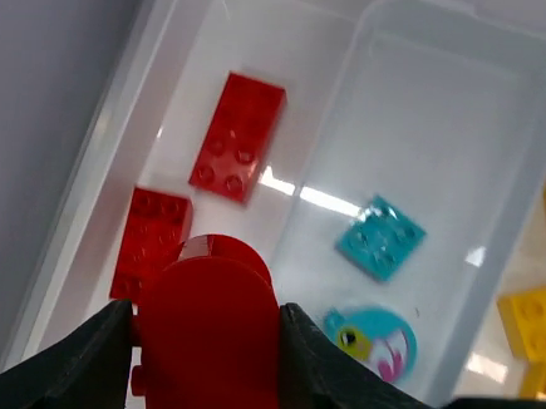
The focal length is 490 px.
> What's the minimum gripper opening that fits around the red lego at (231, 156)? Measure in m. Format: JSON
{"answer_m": 0.032}
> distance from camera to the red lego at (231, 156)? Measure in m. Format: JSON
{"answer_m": 0.255}
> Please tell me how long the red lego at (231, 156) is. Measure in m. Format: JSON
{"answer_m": 0.061}
